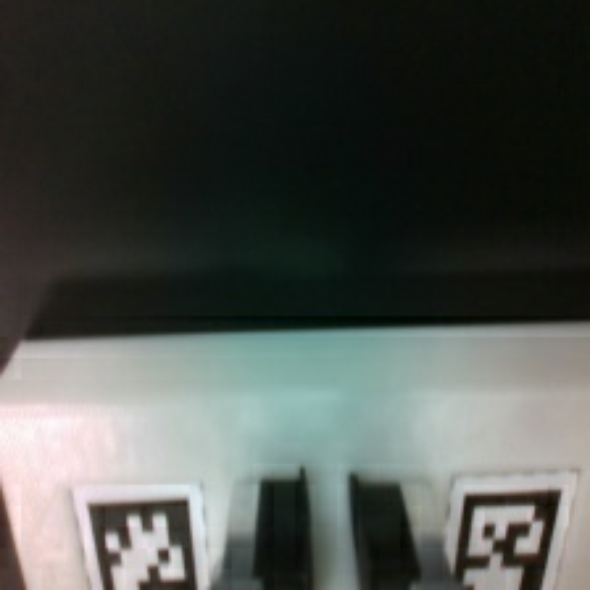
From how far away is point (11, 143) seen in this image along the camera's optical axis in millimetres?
85

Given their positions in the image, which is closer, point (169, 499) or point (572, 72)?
point (572, 72)

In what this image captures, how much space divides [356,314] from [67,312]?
67mm

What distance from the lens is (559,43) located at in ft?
0.274

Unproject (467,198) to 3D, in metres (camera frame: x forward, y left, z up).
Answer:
(0.092, -0.037, 0.011)

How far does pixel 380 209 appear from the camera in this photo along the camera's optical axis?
0.092m

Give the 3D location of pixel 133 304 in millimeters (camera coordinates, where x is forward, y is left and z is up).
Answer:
(96, 38, -2)

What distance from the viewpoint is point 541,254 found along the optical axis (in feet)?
0.313

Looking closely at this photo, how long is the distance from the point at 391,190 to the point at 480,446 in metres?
0.043

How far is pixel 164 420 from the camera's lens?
0.100 meters

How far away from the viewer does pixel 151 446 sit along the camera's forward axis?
0.102 m

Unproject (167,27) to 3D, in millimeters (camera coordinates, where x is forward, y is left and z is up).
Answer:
(80, 25, 28)

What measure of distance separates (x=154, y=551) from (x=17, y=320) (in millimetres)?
46

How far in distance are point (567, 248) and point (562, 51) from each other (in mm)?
26

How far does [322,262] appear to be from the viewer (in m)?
0.095

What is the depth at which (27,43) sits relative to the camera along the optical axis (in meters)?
0.080

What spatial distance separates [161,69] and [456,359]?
0.077 m

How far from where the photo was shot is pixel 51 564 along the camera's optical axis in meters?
0.110

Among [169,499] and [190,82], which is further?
[169,499]

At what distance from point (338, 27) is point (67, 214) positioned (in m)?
0.061
